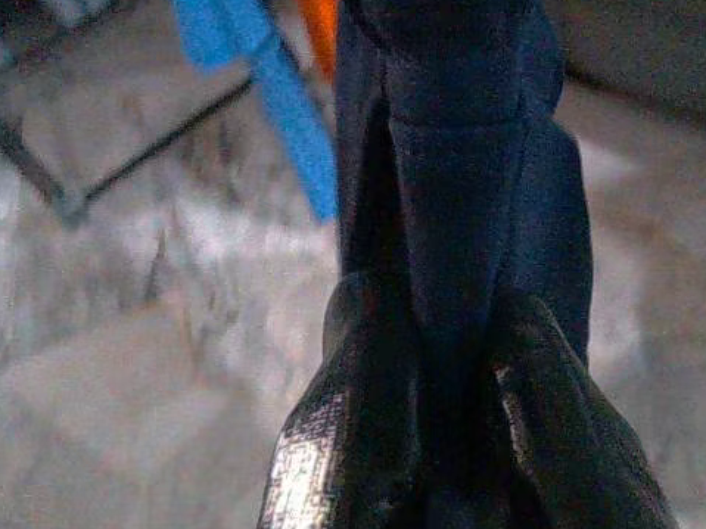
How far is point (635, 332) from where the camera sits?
2.619 feet

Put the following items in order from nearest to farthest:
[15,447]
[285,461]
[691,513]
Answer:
[285,461]
[691,513]
[15,447]

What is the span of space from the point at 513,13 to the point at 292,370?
2.754 ft

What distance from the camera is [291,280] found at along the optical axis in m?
0.979

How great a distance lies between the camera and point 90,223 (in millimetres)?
1217

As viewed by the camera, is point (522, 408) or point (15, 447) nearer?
point (522, 408)

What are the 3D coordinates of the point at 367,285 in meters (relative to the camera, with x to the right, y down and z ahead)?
(0.002, 0.003, 0.076)

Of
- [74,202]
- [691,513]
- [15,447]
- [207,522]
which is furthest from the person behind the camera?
[74,202]

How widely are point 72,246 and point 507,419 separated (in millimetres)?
1253

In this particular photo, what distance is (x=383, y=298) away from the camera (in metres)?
0.074

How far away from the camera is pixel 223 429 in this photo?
845mm

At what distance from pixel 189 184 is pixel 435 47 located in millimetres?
1208

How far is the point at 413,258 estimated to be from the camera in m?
0.073

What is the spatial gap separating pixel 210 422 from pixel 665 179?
0.799 m

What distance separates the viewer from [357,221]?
3.41 inches

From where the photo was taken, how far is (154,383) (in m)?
0.922

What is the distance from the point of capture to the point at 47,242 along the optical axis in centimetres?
121.1

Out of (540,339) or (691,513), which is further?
(691,513)

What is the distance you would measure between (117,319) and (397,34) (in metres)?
1.051

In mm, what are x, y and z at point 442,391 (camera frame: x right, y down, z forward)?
(11, 16, 74)

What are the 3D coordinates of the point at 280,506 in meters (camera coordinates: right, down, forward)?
(-0.007, 0.023, 0.057)

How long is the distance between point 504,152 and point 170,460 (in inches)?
34.09

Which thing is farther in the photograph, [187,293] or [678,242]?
[187,293]
